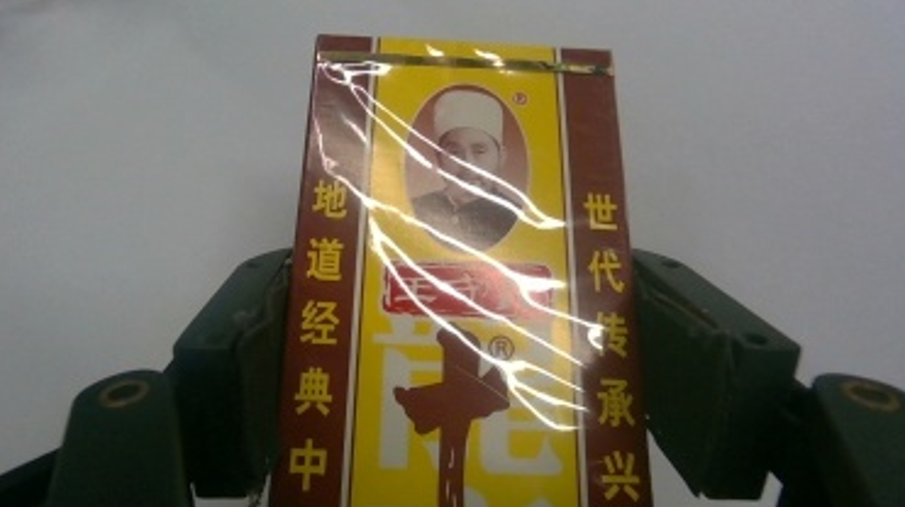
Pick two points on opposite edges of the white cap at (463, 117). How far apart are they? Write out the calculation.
Physical span: about 1.2 cm
Endpoints: (435, 117), (501, 117)
Span in pixels = 501 - 435 = 66 px
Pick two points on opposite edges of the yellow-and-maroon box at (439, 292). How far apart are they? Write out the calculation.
Physical span: about 5.5 cm
Endpoints: (293, 292), (630, 292)
Span in pixels = 630 - 293 = 337 px
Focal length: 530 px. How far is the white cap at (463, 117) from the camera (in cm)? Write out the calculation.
Distance from the camera = focal length * physical span / span in pixels = 530 * 1.2 / 66 = 9.6 cm
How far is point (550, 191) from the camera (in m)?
0.092
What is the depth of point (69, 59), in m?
0.193
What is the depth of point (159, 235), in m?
0.163
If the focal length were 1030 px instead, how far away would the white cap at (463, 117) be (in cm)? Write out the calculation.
Distance from the camera = focal length * physical span / span in pixels = 1030 * 1.2 / 66 = 18.7 cm
